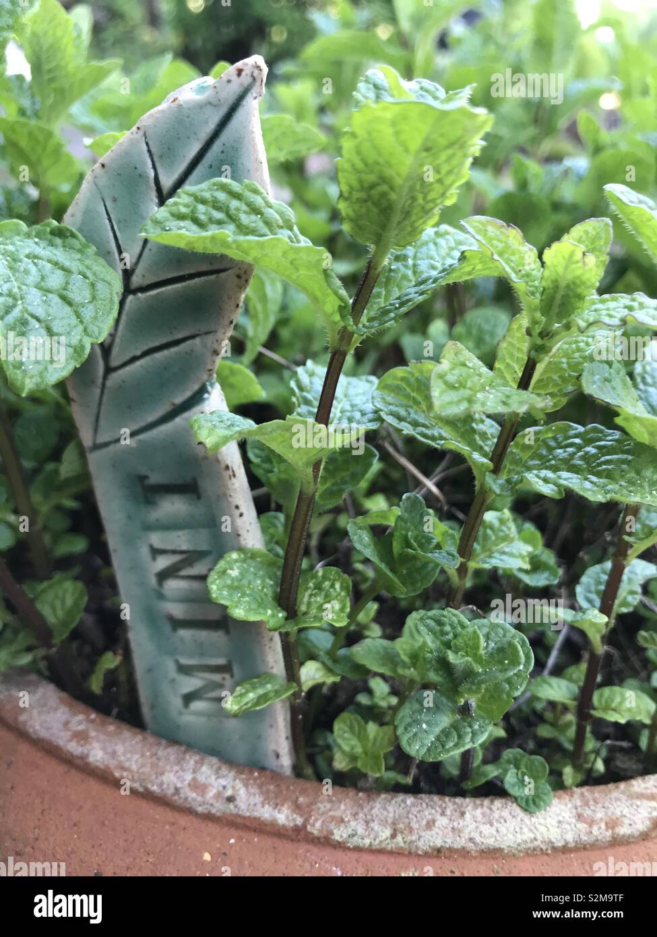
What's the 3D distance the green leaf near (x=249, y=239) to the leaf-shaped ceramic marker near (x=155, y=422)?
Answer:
5.3 centimetres.
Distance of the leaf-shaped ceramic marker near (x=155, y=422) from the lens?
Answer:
20.5 centimetres.
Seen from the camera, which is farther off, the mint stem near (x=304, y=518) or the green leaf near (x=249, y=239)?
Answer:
The mint stem.
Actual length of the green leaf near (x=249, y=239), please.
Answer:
3.3 centimetres.
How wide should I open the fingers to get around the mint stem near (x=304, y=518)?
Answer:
0.3 centimetres.
